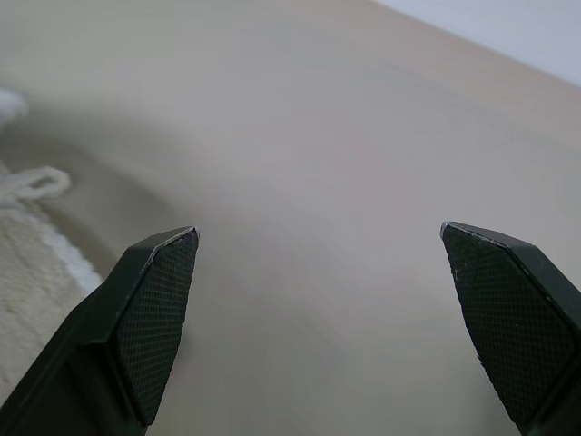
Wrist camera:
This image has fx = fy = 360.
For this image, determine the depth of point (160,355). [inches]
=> roughly 3 in
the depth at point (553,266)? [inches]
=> roughly 3 in
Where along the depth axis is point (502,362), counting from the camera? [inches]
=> roughly 3 in
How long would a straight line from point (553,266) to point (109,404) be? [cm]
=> roughly 9 cm
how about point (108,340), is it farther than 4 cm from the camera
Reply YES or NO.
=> YES
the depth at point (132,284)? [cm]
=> roughly 7 cm
